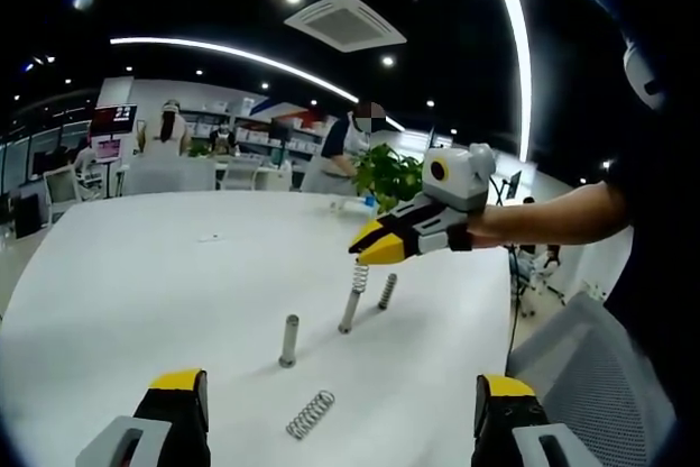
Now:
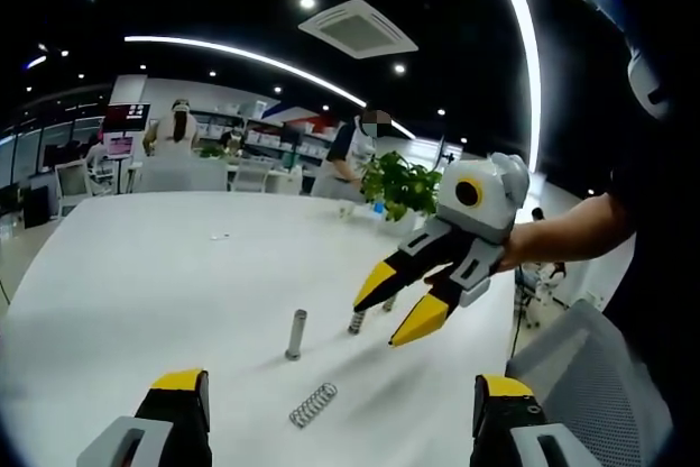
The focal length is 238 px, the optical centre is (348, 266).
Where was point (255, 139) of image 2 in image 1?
[243, 136]
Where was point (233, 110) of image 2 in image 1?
[221, 108]
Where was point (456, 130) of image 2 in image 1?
[447, 122]
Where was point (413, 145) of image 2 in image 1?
[403, 137]
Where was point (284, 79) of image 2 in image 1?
[271, 75]
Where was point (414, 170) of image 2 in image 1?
[405, 162]
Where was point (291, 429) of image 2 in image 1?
[288, 441]
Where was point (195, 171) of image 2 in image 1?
[183, 170]
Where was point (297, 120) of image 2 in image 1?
[285, 116]
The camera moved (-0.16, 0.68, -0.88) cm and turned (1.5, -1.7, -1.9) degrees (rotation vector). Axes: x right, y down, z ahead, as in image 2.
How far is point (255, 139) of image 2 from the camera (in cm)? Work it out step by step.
In image 1: (243, 136)
Lens distortion: too large to triangulate
Depth by eye ≈ 421.4 cm
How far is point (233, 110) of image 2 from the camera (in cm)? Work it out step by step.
In image 1: (221, 108)
Lens distortion: too large to triangulate
Depth by eye ≈ 388.5 cm
